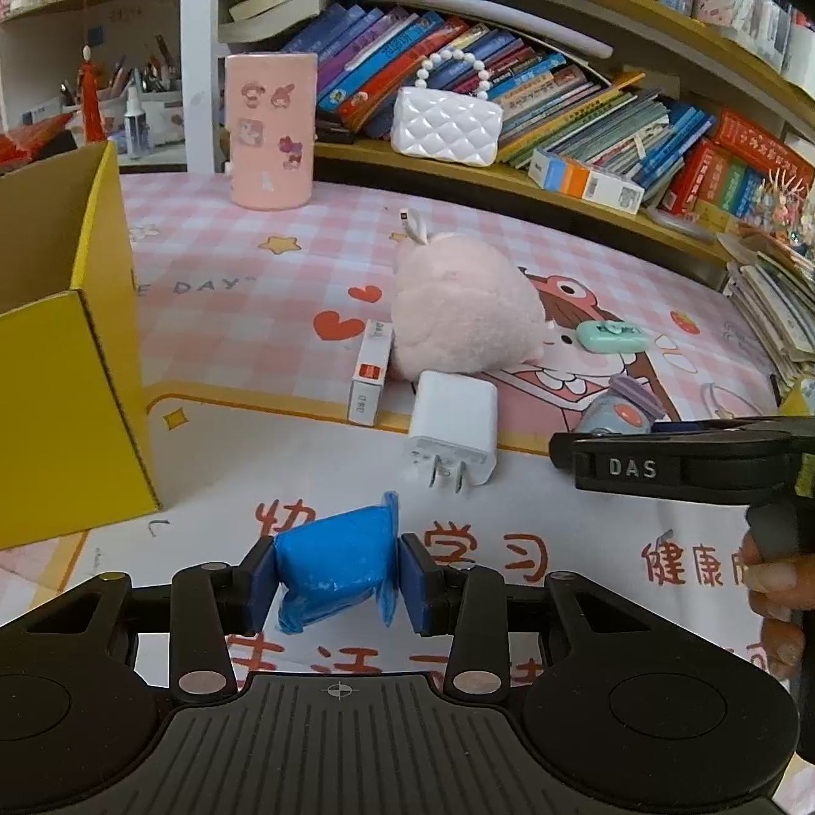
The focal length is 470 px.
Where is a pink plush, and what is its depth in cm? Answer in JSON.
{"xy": [466, 312], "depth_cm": 21.3}
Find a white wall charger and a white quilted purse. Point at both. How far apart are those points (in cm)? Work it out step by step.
White wall charger: pixel (452, 428), depth ≈ 21.4 cm
White quilted purse: pixel (445, 125), depth ≈ 43.5 cm
Offset across the image ≈ 34.7 cm
Depth offset = 43.5 − 21.4 = 22.1 cm
Straight-line distance = √(offset across the image² + depth offset²) = √(34.7² + 22.1²) = 41.1 cm
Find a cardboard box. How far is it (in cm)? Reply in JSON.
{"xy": [375, 349], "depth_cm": 23.9}
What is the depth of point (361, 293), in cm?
33.0
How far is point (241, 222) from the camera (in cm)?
40.1
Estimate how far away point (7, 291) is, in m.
0.272
